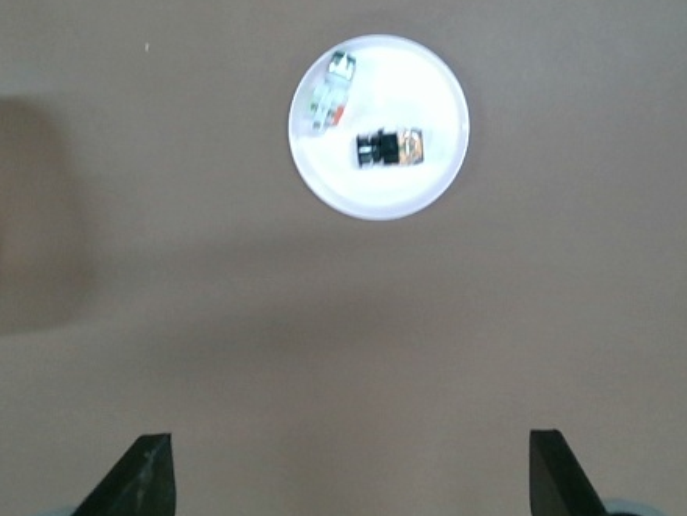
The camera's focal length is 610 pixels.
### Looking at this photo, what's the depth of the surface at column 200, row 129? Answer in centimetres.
64.6 cm

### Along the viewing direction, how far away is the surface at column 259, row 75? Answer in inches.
24.7 in

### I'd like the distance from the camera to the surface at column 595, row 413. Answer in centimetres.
66.2 cm

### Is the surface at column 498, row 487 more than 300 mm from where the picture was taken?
yes

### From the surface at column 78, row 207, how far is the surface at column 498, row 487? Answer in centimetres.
56.4 cm

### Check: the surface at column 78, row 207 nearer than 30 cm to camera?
no

